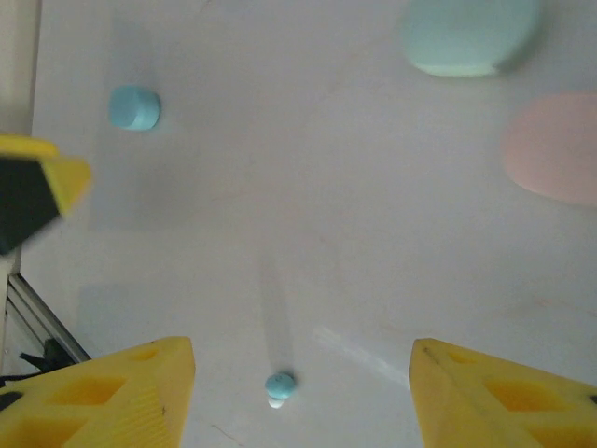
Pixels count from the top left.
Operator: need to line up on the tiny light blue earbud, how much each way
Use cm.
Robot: 1.3 cm left and 13.7 cm down in the end effector's frame.
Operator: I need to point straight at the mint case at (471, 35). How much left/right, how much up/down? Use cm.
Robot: Roughly 7.4 cm right and 7.5 cm up.
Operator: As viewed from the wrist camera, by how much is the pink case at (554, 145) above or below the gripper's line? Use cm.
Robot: It's 3.7 cm up.
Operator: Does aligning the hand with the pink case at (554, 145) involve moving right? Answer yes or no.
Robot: Yes.
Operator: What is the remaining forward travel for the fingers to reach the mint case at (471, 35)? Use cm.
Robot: I'd say 11.0 cm.
